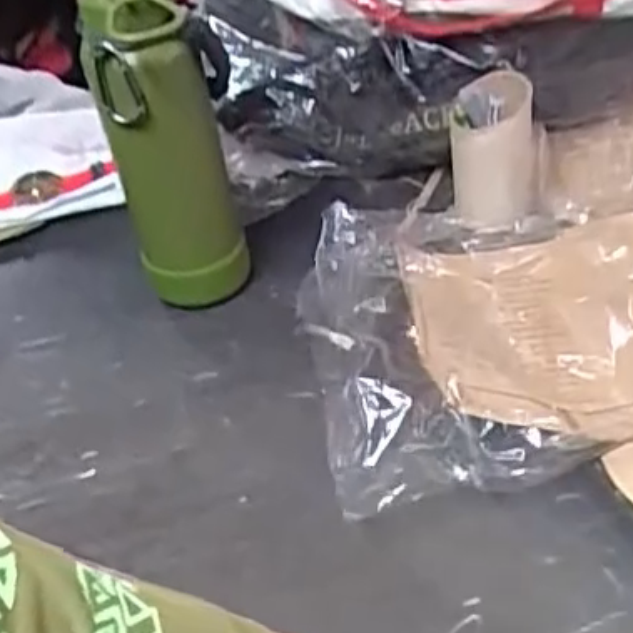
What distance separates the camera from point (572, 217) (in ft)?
2.911

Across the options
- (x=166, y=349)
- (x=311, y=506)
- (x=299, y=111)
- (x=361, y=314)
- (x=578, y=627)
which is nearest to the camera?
(x=578, y=627)

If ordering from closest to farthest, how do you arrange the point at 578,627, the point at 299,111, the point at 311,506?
the point at 578,627 < the point at 311,506 < the point at 299,111

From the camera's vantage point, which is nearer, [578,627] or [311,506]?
[578,627]

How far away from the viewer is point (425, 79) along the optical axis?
1.038m

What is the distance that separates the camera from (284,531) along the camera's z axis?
2.136ft

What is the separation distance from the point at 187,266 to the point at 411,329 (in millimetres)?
230

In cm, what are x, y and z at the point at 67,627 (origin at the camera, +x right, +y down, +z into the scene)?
(-6.6, 8.3, 24.9)

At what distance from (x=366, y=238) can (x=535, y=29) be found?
0.279 metres

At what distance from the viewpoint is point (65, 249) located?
40.21 inches

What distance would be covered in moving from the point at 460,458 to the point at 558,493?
73 mm

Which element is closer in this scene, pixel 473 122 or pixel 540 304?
pixel 540 304

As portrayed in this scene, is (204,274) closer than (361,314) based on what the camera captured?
No

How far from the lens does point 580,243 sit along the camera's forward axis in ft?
2.899

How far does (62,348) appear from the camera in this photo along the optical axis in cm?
90.2

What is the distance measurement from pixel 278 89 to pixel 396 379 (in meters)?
0.481

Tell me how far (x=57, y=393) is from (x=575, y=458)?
0.441 m

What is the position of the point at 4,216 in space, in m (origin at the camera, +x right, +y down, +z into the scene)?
(-0.347, -0.110, 1.081)

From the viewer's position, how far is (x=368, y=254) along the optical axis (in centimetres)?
85.3

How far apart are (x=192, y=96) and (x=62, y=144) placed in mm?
465

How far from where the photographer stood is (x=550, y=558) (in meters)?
0.596

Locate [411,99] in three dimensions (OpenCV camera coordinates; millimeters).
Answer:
(105, -237, 1030)

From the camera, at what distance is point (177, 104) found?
81.4cm
